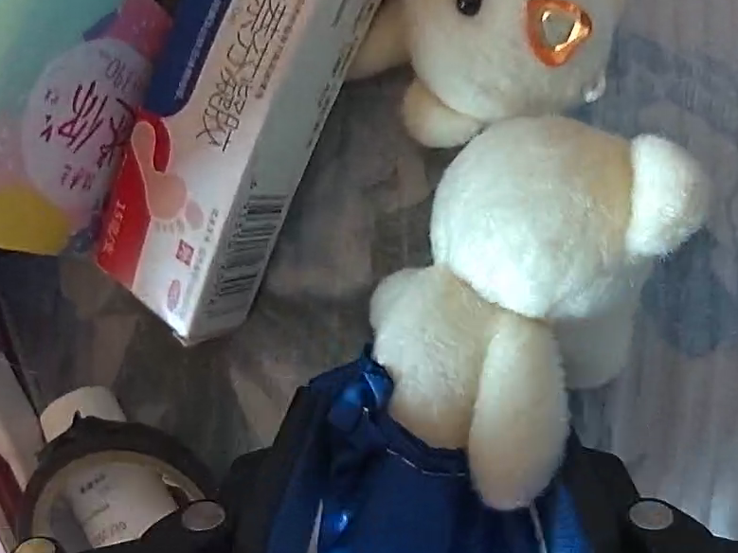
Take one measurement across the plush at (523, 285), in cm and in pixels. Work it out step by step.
True size: about 6.1 cm
Endpoints: (431, 444), (612, 135)
Apparent size = sqrt((612 - 431)^2 + (444 - 135)^2) = 358 px
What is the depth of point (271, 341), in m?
0.136
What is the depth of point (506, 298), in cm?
9.5
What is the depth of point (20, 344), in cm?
14.9
